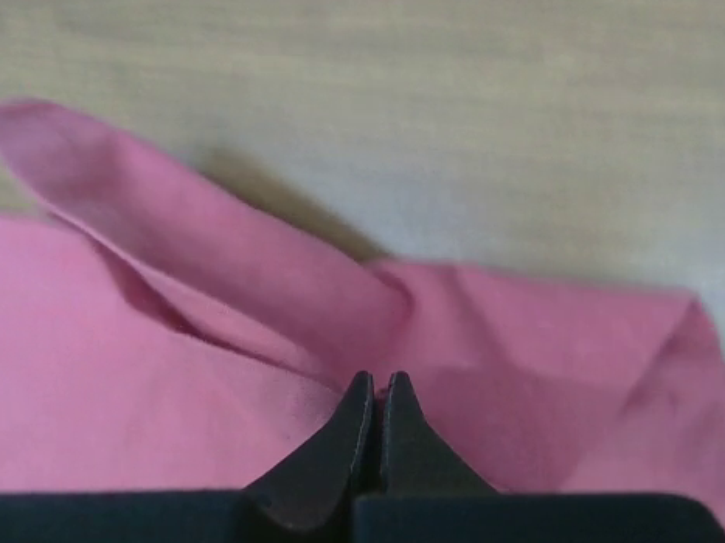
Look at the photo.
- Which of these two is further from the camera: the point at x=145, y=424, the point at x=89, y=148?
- the point at x=145, y=424
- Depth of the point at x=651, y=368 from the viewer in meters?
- 0.184 metres
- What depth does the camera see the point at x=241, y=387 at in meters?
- 0.236 metres
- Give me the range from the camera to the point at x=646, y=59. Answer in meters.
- 0.188 metres
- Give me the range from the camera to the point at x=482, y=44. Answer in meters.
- 0.206 metres
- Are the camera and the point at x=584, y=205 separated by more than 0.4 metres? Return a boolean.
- false
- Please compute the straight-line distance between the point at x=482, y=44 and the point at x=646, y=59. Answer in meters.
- 0.053 metres
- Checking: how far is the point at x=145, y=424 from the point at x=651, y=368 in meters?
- 0.193 metres
